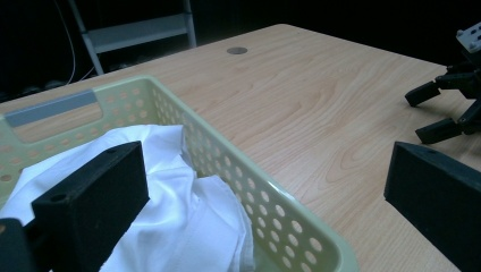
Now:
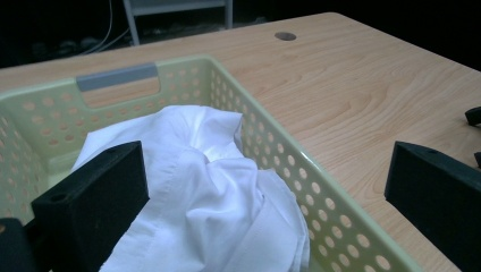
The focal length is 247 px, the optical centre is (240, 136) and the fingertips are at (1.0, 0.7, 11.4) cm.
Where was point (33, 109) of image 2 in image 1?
out of view
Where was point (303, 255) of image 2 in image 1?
[244, 253]
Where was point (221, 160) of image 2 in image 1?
[158, 172]
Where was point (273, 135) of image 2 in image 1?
[211, 141]
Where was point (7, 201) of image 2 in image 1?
out of view
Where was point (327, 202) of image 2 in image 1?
[263, 196]
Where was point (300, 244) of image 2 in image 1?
[239, 242]
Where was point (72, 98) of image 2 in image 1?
[3, 135]
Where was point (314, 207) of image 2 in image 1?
[255, 204]
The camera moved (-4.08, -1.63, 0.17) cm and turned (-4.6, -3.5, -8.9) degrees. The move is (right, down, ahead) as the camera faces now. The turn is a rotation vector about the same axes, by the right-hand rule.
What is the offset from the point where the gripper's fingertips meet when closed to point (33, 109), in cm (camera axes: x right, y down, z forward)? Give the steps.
In image 1: out of view, so can't triangulate
Estimated depth ≈ 23.3 cm
Right of the camera ≈ -19.8 cm
Down from the camera ≈ -2.6 cm
Offset = (right, down, depth) - fingertips = (-19.8, -2.6, 23.3) - (1.0, 0.7, 11.4) = (-20.8, -3.3, 11.9) cm
Between the fingers? no
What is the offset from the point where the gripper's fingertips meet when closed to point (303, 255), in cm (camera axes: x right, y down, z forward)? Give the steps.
In image 1: (244, 253)
Lens distortion: small
Corrected for the turn = (244, 253) rotated by (4.6, 3.5, 8.9) degrees = (243, 230)
Disparity in x = 243 - 303 = -60 px
Pixels from centre = 243 - 240 = 3 px
Depth = (focal length × move right - pixels from centre × move ahead) / disparity = (247 × (-4.08) - 3 × 0.17) / (-60) = (-1007.76 - 0.51) / (-60) = -1008.27 / (-60) = 16.8 cm
Right of the camera = (x - centre x) × depth / focal length = (303 - 240) × 16.8 / 247 = 4.3 cm
Down from the camera = (y - centre y) × depth / focal length = (255 - 136) × 16.8 / 247 = 8.1 cm
Offset = (right, down, depth) - fingertips = (4.3, 8.1, 16.8) - (1.0, 0.7, 11.4) = (3.3, 7.4, 5.4) cm
Between the fingers? no
